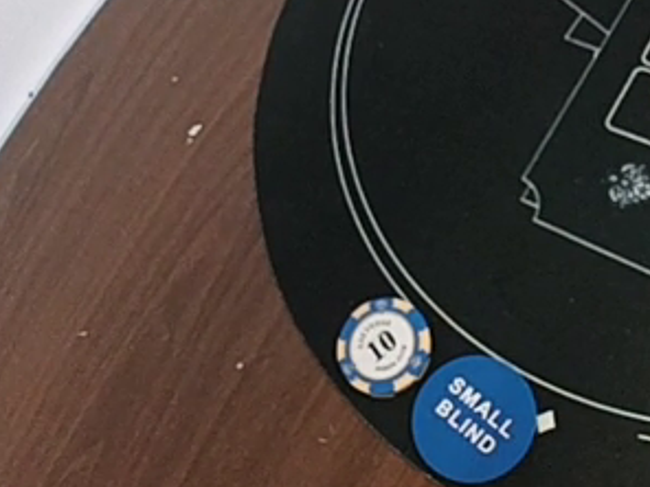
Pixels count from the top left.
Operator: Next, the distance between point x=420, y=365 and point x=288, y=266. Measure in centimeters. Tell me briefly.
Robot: In the real scene, point x=420, y=365 and point x=288, y=266 are separated by 8.5 cm, point to point.
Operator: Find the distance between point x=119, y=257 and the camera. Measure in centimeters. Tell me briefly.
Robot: Point x=119, y=257 appears at a camera distance of 40.0 cm.
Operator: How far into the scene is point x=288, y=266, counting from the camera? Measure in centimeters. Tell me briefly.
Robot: The z-distance from the camera to point x=288, y=266 is 33.9 cm.
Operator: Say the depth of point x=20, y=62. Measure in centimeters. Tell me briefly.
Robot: Point x=20, y=62 appears at a camera distance of 52.0 cm.
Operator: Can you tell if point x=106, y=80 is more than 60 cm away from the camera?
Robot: Nope
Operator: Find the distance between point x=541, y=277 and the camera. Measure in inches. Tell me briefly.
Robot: The camera sees point x=541, y=277 at a depth of 10.9 in.
